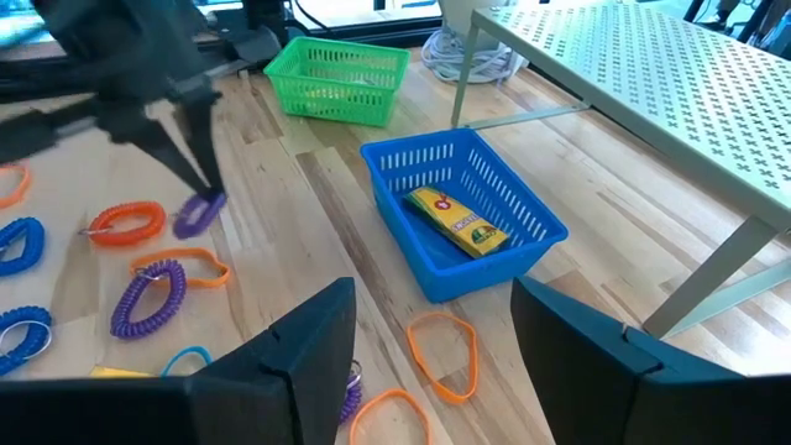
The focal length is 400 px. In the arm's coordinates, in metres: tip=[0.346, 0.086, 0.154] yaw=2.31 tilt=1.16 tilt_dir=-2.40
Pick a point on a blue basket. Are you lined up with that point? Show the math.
Blue basket: pixel (446, 160)
Going straight down, the gripper lands: below the picture
Offset right in the picture: about 0.030 m
Offset up in the picture: about 0.260 m
Picture right, in the arm's axes = (cos(yaw), sin(yaw)) = (cos(2.31), sin(2.31)) = (-0.674, 0.739)
Picture up, in the arm's axes = (-sin(yaw), cos(yaw)) = (-0.739, -0.674)
Move = offset right * picture right + offset up * picture up = 0.030 * (-0.674, 0.739) + 0.260 * (-0.739, -0.674) = (-0.212, -0.153) m
Goal = tip + move = (0.346, 0.086) + (-0.212, -0.153) = (0.134, -0.067) m
Length of the move = sqrt((-0.212)^2 + (-0.153)^2) = 0.261 m
Lined up (within 0.02 m)? 0.261 >= 0.02, so no
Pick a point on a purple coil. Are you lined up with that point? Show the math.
Purple coil: pixel (130, 331)
Going straight down, the gripper lands: below the picture
Offset right in the picture: about -0.193 m
Offset up in the picture: about 0.073 m
Picture right, in the arm's axes = (cos(yaw), sin(yaw)) = (cos(2.31), sin(2.31)) = (-0.674, 0.739)
Picture up, in the arm's axes = (-sin(yaw), cos(yaw)) = (-0.739, -0.674)
Move = offset right * picture right + offset up * picture up = -0.193 * (-0.674, 0.739) + 0.073 * (-0.739, -0.674) = (0.076, -0.192) m
Goal = tip + move = (0.346, 0.086) + (0.076, -0.192) = (0.422, -0.106) m
Length of the move = sqrt(0.076^2 + (-0.192)^2) = 0.206 m
Lined up (within 0.02 m)? 0.206 >= 0.02, so no
